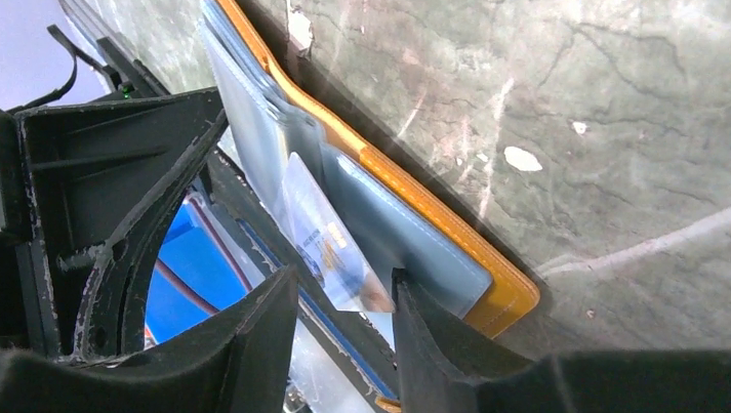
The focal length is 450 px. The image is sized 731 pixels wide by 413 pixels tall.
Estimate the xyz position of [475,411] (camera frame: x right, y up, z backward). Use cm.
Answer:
(1.2, -2.3, -4.8)

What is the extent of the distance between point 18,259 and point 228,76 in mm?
103

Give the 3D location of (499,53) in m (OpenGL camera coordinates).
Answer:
(0.024, 0.028, -0.082)

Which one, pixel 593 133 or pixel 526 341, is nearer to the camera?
pixel 593 133

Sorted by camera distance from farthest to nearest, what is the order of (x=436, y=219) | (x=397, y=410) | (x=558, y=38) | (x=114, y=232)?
1. (x=397, y=410)
2. (x=114, y=232)
3. (x=436, y=219)
4. (x=558, y=38)

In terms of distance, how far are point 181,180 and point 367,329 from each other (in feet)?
0.390

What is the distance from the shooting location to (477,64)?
0.287 feet

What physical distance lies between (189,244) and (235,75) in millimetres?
453

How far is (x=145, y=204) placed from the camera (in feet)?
0.574

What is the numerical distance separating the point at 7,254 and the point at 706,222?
0.204 metres

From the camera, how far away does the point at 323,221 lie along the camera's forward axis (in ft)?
0.474

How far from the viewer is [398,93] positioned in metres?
0.112

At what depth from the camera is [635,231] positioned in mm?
78

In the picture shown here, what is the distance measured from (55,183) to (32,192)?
0.011 meters

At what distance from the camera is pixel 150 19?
10.53 inches

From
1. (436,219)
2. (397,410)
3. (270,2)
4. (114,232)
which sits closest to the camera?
(436,219)

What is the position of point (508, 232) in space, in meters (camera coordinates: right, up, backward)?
(0.034, -0.006, -0.105)

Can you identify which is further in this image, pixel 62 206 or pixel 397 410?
pixel 397 410

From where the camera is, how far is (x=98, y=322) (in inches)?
6.40

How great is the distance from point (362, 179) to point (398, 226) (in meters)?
0.017

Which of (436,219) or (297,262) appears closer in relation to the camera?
(436,219)

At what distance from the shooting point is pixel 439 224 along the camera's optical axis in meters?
0.114

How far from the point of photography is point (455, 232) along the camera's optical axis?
111 millimetres
